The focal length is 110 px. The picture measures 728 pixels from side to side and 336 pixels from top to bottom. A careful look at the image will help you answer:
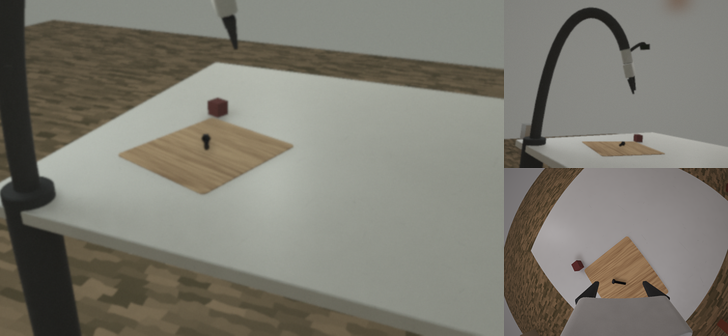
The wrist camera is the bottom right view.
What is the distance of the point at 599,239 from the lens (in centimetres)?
47.3

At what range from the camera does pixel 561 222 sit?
55.5cm

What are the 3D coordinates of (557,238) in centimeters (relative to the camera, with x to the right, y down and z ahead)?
(-34.3, -7.7, 54.9)

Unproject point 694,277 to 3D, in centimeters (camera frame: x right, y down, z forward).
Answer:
(32.5, 10.5, 34.4)

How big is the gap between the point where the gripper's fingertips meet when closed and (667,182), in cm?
53.7

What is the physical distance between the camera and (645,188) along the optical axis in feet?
1.448

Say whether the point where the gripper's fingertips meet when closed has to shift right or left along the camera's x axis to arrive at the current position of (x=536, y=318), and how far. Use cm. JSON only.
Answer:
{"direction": "left", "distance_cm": 192.4}

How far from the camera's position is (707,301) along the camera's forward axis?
0.912 m

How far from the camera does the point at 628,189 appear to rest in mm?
465

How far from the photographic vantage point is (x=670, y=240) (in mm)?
389

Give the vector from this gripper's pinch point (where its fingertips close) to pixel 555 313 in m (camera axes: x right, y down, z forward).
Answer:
(-1.127, 1.083, 1.323)

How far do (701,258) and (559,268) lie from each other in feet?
2.314

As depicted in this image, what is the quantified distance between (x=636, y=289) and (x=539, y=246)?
67.4cm

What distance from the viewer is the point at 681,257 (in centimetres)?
37.0

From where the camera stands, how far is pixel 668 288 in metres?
0.370

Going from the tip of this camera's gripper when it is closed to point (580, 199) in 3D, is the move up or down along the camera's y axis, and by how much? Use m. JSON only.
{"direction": "up", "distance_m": 0.362}

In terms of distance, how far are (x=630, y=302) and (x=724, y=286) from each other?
1.734m

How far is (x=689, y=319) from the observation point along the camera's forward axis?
3.119ft

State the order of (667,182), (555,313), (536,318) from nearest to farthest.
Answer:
1. (667,182)
2. (555,313)
3. (536,318)

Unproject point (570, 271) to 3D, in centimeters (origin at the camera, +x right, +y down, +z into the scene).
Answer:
(-22.9, 10.1, 49.7)

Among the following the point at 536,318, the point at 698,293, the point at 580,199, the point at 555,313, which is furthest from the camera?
the point at 536,318

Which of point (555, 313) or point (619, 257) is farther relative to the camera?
point (555, 313)

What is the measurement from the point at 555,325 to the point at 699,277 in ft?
7.777

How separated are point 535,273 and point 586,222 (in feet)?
6.698

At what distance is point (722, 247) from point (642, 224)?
41.2 centimetres
